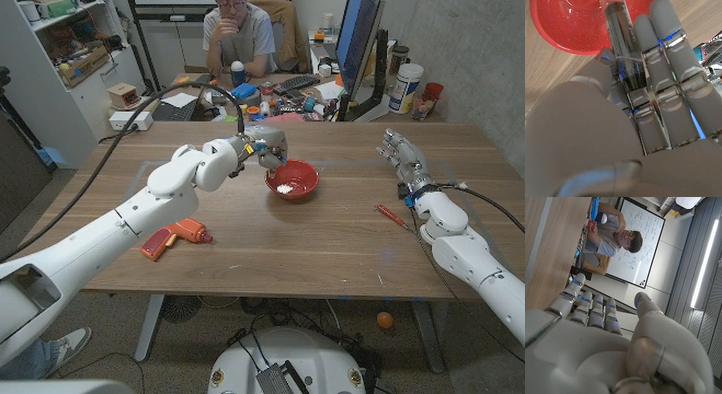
### Work out which of the point at (x=560, y=38) and the point at (x=720, y=86) is closer to the camera.
1. the point at (x=720, y=86)
2. the point at (x=560, y=38)
2

### Work out which of the point at (x=709, y=26) and the point at (x=645, y=4) is closer to the camera.
1. the point at (x=645, y=4)
2. the point at (x=709, y=26)
1

### Work out which of the point at (x=575, y=10) and the point at (x=717, y=38) is closer to the camera.
1. the point at (x=717, y=38)
2. the point at (x=575, y=10)
2

### I need the actual distance from the point at (x=720, y=86) to the point at (x=586, y=35), not the on-screen one.
1. 72.5 centimeters
2. 341.1 centimeters
3. 121.5 centimeters
4. 203.6 centimeters
4

### Would the point at (x=586, y=35) be more than 11 centimeters from the camera in this shot?
1. No
2. Yes
2

### What distance is there between the point at (x=560, y=38) and the point at (x=645, y=4)?
1. 52.1 centimeters
2. 12.9 centimeters
3. 6.4 centimeters
4. 25.9 centimeters
2

